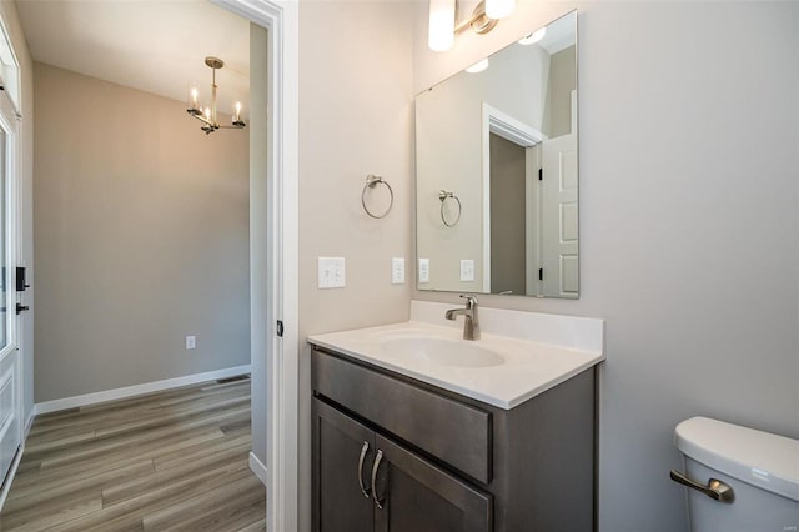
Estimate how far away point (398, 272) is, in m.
1.648
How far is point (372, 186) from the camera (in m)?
1.524
